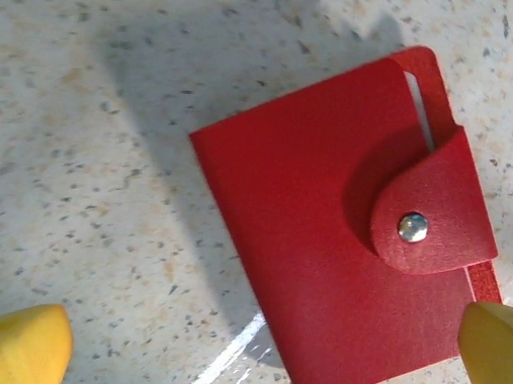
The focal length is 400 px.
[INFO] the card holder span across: 0.08 metres.
